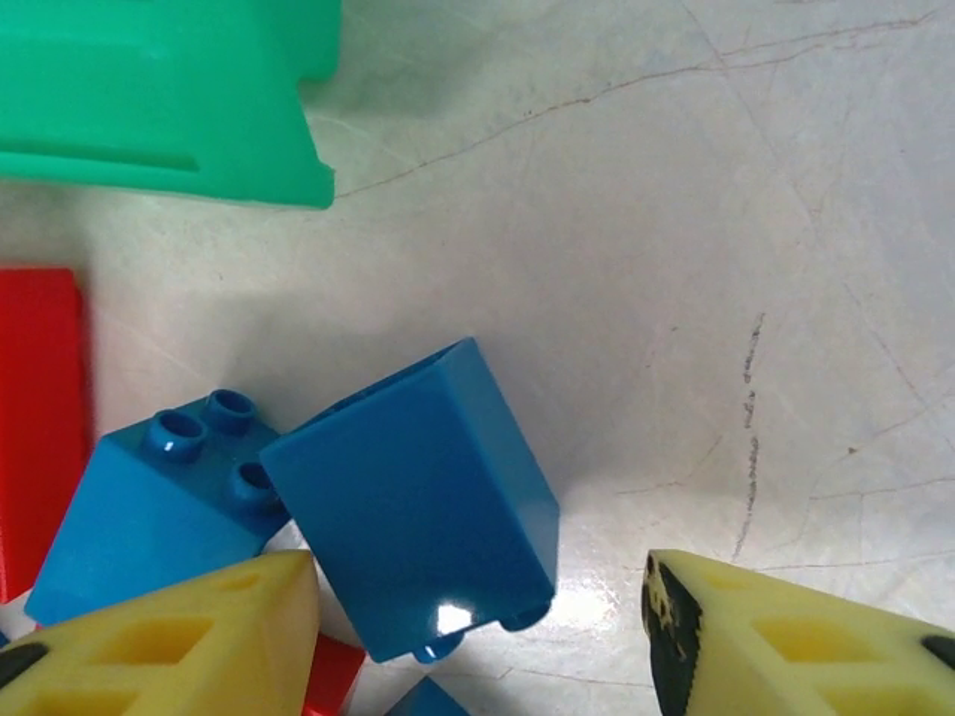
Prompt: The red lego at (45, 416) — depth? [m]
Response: ~0.118 m

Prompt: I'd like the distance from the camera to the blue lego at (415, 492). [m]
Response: ~0.086 m

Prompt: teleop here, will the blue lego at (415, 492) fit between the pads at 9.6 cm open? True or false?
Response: true

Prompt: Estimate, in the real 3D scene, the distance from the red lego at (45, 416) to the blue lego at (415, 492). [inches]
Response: ~3.3 in

